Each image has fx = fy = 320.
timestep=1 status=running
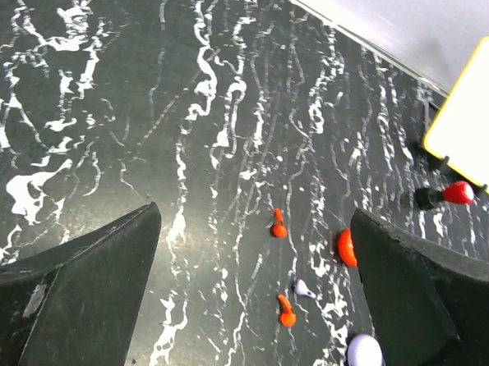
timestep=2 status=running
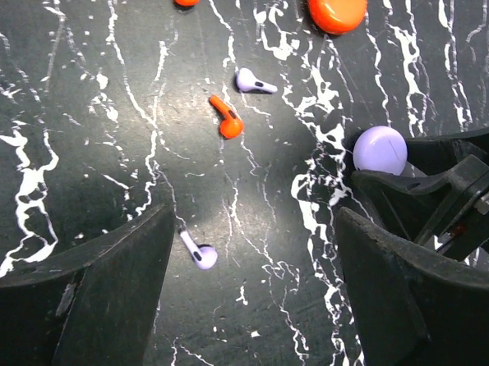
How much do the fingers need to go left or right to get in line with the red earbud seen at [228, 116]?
left 1.9 cm
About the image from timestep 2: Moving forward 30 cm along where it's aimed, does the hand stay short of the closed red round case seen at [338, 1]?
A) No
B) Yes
A
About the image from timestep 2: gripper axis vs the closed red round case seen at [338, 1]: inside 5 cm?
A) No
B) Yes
A
